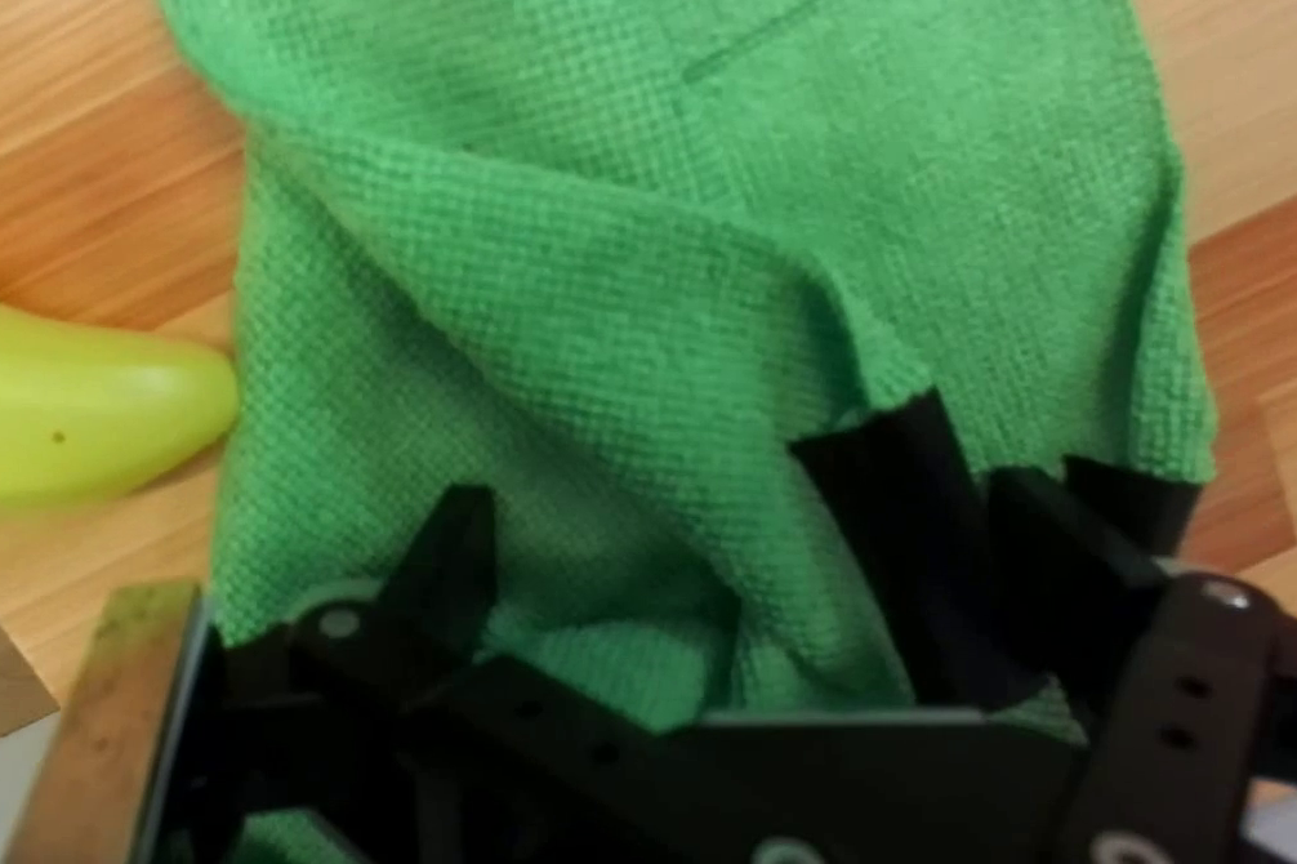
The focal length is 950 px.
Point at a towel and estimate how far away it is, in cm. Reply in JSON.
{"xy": [552, 244], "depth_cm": 12.7}
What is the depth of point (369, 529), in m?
0.151
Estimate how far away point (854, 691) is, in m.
0.153
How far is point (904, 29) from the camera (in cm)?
14.1
